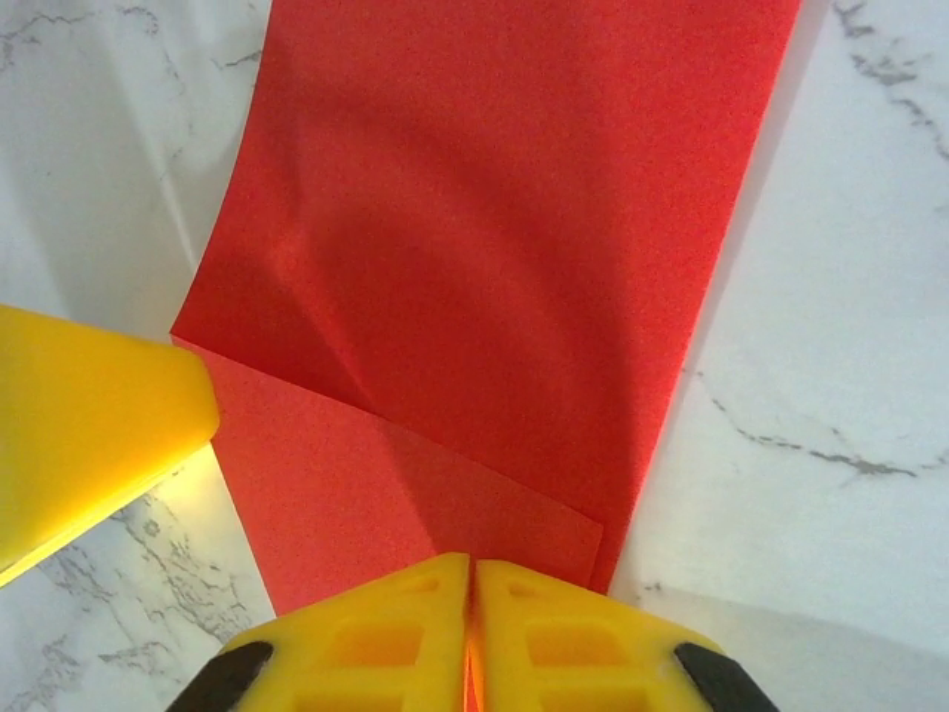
vertical offset, wrist-cam image, gripper line to the paper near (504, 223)
(Unit: centimeters) Positive means down.
-5.3
If I wanted my jaws lined up with the paper, how far would I slide sideways (centimeters)? Positive means left.
-0.4
Estimate how much forward motion is left before the fingertips draw even with the paper. (Unit: centimeters)
2.3
